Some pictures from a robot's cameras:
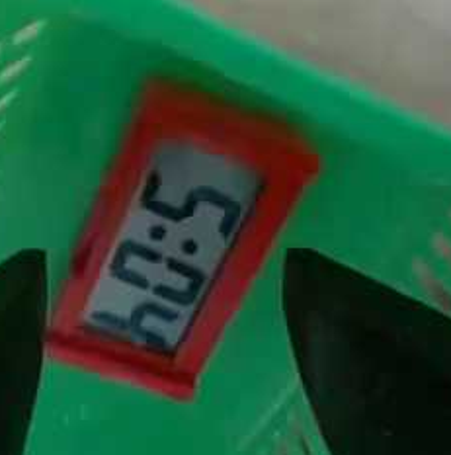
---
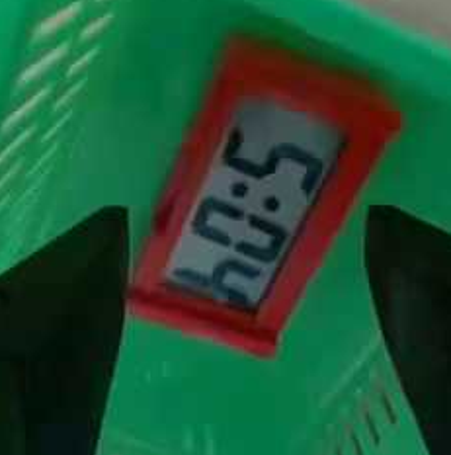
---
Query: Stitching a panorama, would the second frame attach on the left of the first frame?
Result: yes
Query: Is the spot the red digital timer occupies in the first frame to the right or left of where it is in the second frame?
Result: left
